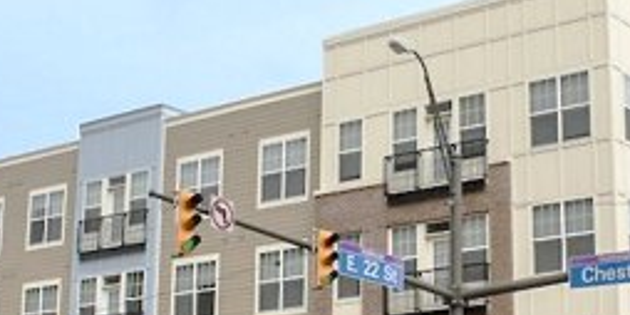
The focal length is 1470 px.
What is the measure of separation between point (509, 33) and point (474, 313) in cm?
793

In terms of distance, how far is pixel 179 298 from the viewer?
48.0 meters

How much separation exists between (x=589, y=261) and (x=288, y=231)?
768 inches

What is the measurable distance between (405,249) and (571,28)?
778 centimetres

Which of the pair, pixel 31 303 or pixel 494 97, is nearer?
pixel 494 97

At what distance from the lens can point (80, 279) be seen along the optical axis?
50905 millimetres

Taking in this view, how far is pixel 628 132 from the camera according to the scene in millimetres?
39855

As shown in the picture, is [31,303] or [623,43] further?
[31,303]

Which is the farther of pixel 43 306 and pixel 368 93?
pixel 43 306

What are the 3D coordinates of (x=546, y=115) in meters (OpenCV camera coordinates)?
(6.34, -1.15, 40.20)

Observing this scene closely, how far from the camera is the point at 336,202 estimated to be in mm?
44071

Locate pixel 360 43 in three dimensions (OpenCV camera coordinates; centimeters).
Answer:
(139, -345, 4475)

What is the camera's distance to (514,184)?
40.2 metres

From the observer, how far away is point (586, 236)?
38544 millimetres

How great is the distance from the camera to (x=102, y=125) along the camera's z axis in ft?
170

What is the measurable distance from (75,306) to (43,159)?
608 cm

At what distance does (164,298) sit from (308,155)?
7.14 metres

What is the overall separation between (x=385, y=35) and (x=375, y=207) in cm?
523

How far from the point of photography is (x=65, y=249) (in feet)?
170

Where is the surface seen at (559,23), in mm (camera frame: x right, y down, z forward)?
(6720, -3682, 40500)

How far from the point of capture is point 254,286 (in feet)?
151
